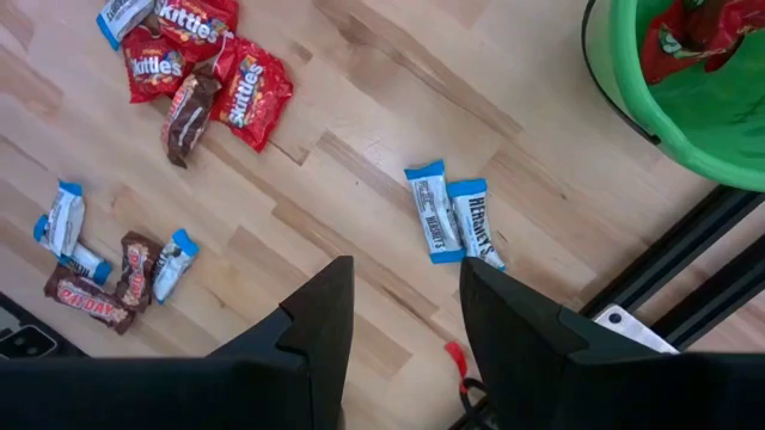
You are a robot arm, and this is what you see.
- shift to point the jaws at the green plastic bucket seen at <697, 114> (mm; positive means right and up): (213, 26)
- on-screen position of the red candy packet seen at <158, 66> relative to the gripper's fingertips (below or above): above
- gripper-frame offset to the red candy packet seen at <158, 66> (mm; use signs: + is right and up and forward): (-203, 58, 259)
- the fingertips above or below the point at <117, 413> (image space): above
